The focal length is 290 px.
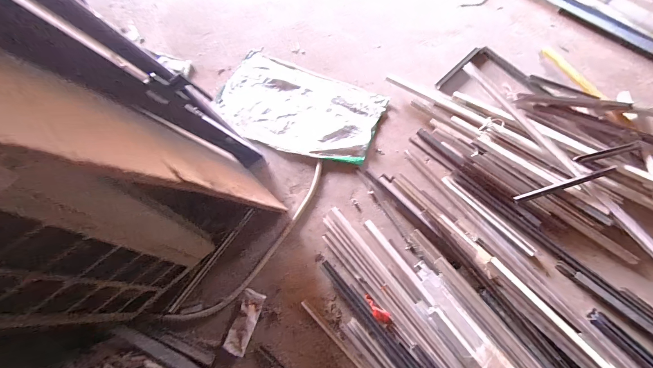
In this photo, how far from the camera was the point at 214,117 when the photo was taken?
1.28 m

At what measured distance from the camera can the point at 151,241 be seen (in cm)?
67.3

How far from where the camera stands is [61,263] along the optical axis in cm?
54.7

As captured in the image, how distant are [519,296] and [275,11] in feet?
5.96

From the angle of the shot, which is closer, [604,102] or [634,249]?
[634,249]

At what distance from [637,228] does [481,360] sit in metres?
0.83

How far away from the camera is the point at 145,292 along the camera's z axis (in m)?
0.84

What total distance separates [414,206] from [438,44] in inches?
41.12

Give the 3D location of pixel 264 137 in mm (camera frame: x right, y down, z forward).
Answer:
(-274, -208, 1284)

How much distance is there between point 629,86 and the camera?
1484 mm

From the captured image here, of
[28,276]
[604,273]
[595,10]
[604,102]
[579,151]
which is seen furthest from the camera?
[595,10]

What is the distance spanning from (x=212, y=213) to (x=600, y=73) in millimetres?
2079

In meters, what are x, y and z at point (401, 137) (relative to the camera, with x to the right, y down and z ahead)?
(0.337, -0.208, 1.295)

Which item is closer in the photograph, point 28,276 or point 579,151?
point 28,276

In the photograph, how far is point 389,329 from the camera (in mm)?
970

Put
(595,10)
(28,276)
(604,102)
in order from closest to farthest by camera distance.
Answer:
(28,276), (604,102), (595,10)

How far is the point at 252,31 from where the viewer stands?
160.6cm

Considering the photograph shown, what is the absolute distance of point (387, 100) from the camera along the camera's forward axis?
53.66 inches

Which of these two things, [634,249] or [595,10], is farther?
[595,10]

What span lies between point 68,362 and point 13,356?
0.26 m

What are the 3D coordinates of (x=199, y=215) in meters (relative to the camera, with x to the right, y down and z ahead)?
(-0.448, 0.112, 1.017)

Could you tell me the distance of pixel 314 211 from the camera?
115.5 cm

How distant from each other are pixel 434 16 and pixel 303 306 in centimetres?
166.6
